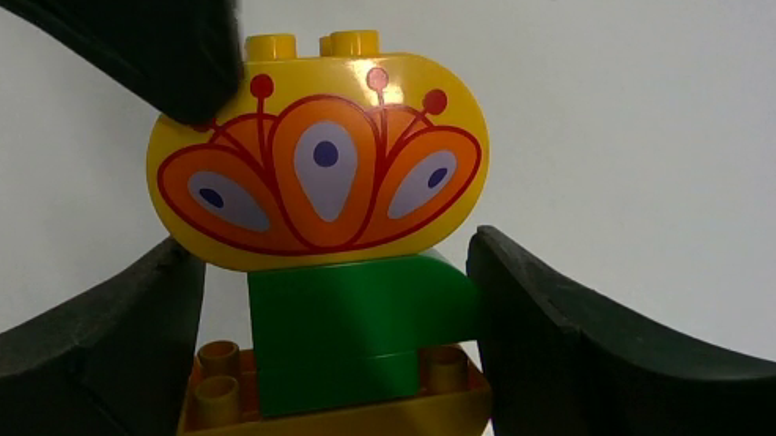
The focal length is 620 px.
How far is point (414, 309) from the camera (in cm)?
11.9
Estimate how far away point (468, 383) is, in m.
0.123
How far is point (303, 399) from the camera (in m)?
0.115
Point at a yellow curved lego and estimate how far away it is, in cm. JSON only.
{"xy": [347, 155], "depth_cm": 10.9}
